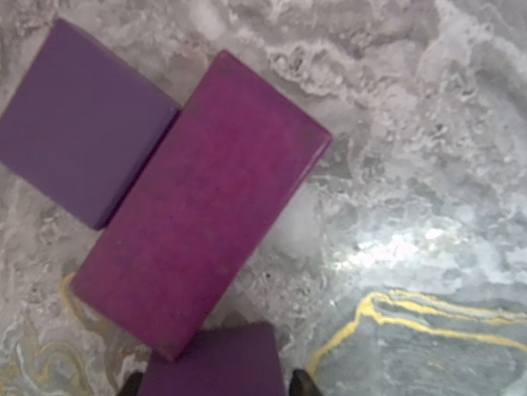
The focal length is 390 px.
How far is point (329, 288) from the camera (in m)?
0.100
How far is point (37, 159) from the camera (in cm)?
8.1
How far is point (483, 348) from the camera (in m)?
0.101
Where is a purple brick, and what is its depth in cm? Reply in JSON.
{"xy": [240, 148], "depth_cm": 8.0}
